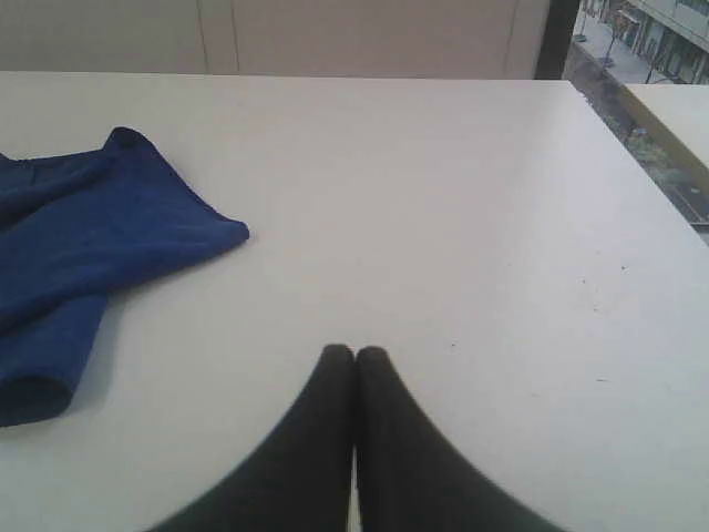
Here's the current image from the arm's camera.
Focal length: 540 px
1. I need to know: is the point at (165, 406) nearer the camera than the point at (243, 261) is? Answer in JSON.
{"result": true}
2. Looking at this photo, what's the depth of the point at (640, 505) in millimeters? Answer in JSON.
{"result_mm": 253}
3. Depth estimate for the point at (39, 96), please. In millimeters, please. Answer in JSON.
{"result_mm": 623}
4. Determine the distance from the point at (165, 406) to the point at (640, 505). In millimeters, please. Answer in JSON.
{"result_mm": 237}
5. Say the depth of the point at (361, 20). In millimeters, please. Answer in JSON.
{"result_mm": 761}
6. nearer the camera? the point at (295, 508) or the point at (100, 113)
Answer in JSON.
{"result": "point at (295, 508)"}
